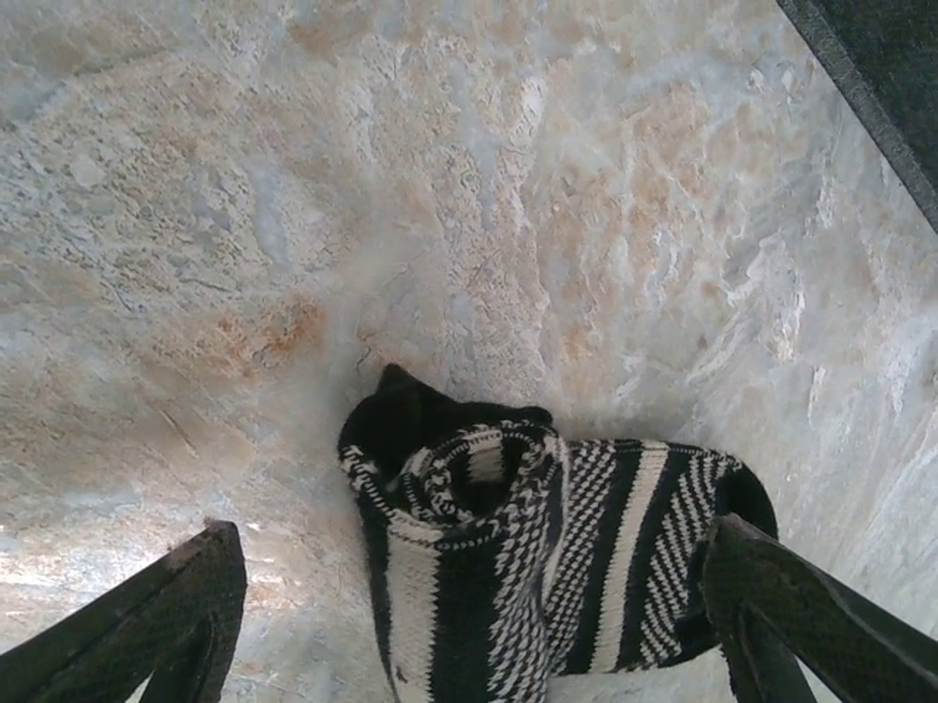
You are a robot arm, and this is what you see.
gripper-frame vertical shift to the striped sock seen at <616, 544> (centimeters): down: 5.8
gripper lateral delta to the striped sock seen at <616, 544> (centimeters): right: 4.4
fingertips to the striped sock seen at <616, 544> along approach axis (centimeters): 5.8
